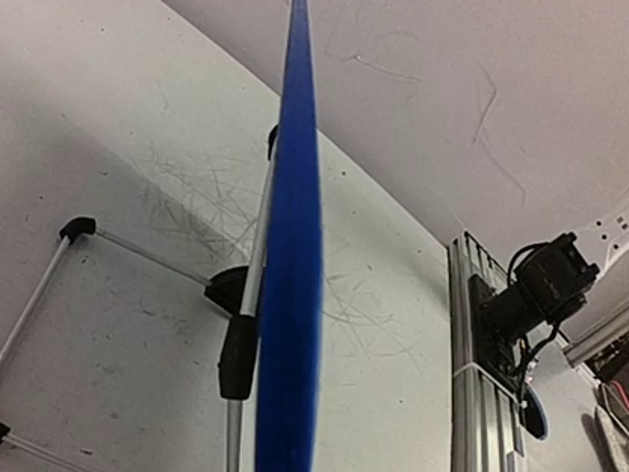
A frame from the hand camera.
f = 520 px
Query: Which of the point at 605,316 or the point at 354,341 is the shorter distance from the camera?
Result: The point at 354,341
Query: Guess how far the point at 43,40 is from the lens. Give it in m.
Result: 0.413 m
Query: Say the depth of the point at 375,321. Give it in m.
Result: 0.474 m
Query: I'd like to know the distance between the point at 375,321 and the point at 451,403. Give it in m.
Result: 0.112 m
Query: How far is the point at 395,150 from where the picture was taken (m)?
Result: 0.745 m
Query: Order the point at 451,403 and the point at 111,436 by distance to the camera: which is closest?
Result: The point at 111,436
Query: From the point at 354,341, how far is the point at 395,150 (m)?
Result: 0.392 m
